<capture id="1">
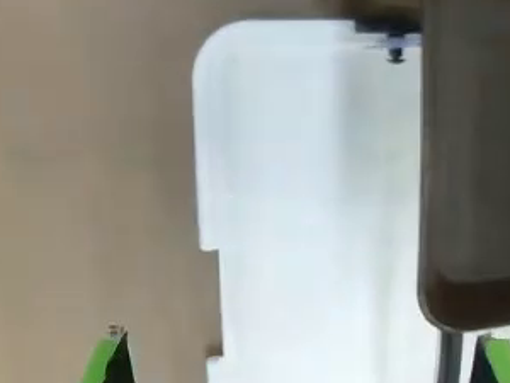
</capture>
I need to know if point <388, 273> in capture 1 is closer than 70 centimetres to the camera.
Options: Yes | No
Yes
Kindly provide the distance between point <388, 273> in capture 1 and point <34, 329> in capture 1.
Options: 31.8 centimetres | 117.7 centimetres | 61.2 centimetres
31.8 centimetres
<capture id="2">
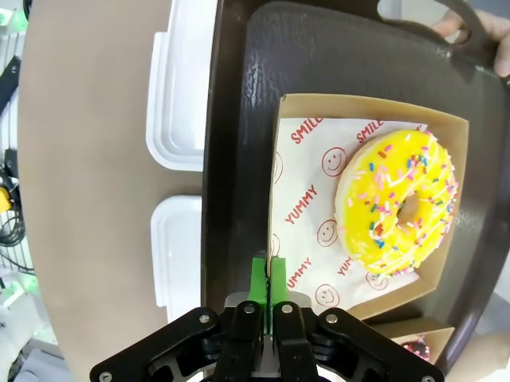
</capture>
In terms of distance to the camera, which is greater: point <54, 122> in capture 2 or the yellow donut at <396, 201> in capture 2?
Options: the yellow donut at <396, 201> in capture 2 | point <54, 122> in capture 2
point <54, 122> in capture 2
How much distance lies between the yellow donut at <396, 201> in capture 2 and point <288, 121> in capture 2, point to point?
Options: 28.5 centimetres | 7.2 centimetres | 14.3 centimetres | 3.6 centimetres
7.2 centimetres
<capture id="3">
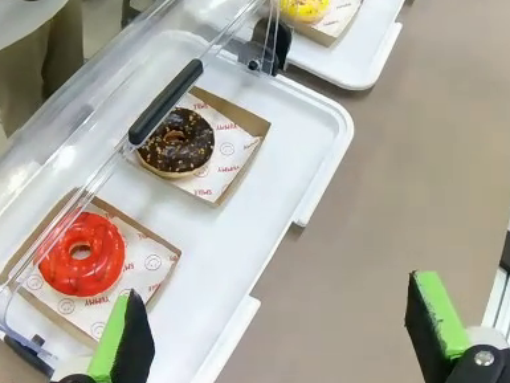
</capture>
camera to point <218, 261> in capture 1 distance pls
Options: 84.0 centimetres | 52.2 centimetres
52.2 centimetres
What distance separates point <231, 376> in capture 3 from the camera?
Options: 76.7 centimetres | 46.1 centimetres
46.1 centimetres
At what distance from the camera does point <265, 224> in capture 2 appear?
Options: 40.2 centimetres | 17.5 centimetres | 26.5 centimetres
17.5 centimetres
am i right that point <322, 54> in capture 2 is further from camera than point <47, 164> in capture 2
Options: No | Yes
No
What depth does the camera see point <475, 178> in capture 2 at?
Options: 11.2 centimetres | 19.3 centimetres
19.3 centimetres
